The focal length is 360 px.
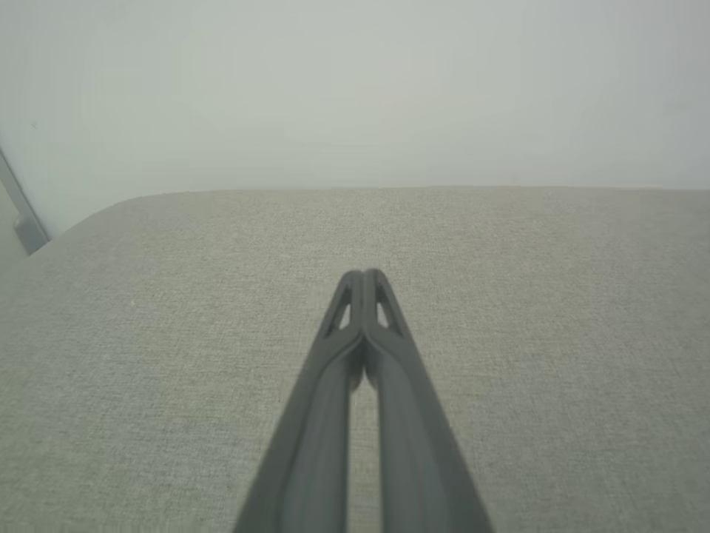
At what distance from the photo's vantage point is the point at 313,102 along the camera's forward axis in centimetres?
60.6

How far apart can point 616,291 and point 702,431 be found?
11.2 cm

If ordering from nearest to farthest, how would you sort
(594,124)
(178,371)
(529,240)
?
(178,371) → (529,240) → (594,124)

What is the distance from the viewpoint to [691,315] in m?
0.243

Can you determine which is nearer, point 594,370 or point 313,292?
point 594,370

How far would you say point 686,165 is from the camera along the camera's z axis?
609 mm

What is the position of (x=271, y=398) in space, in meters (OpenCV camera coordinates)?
(-0.050, 0.079, 0.222)

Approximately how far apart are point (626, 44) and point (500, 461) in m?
0.663

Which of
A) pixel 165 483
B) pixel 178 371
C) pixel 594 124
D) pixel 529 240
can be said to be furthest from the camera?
pixel 594 124

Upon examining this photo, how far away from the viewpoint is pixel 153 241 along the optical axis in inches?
15.29

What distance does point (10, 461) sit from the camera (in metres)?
0.208

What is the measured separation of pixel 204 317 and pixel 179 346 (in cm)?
2.8

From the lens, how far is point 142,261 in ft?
1.169

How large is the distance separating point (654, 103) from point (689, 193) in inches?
9.69

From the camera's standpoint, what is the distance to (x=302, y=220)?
15.75 inches

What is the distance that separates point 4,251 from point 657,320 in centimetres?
105.0

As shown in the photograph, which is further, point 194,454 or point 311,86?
point 311,86

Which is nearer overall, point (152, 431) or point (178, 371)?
point (152, 431)

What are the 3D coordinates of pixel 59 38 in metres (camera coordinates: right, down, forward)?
(-0.483, -0.372, 0.582)

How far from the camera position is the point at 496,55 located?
0.542 meters

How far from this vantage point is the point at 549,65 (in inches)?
21.36

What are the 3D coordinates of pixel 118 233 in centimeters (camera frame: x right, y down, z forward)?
(-26.3, -3.7, 41.5)

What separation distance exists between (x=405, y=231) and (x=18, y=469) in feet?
1.065
